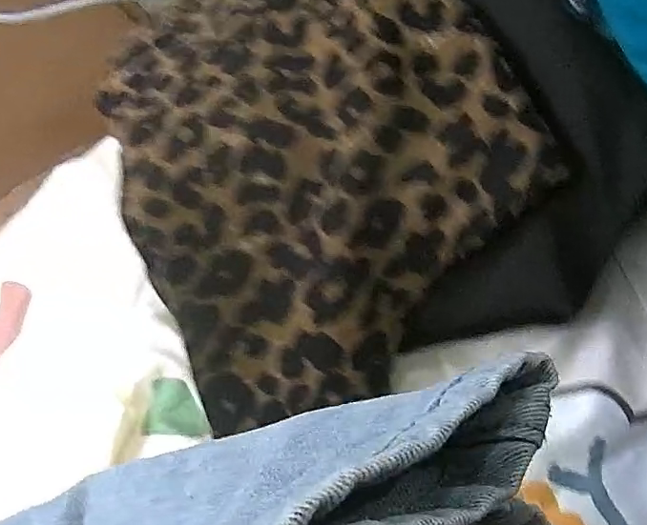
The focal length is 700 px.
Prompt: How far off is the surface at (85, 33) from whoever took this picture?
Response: 52.4cm

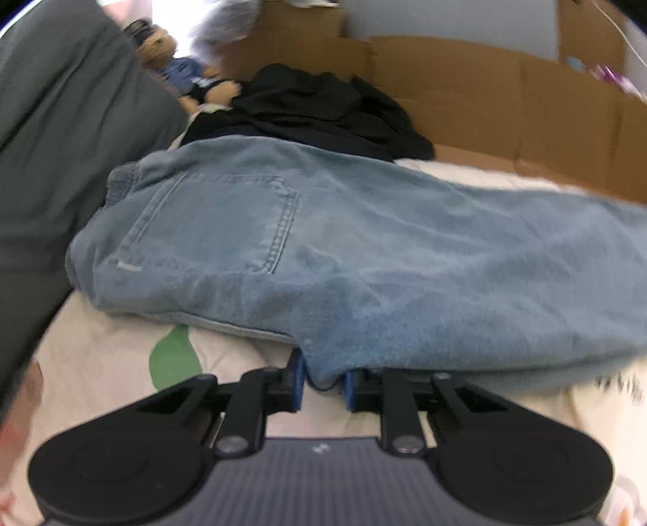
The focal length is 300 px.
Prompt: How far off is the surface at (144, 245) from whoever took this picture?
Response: 24.5cm

